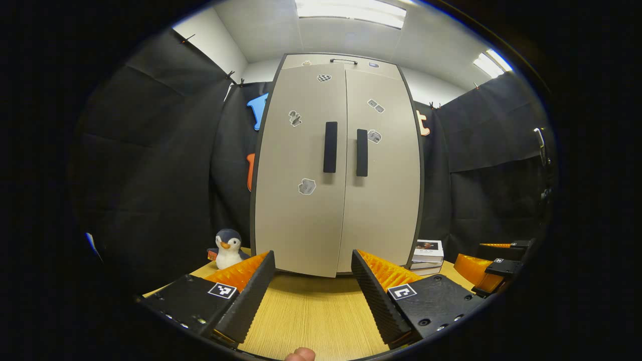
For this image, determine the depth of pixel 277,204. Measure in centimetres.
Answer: ~40.4cm
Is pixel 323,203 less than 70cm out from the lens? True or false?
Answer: True
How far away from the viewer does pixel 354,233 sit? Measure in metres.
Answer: ~0.387m
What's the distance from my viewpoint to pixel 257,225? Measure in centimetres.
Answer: ~41.4cm
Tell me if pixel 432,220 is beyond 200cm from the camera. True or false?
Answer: False
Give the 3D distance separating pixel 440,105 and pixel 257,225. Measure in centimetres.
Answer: ~166.0cm
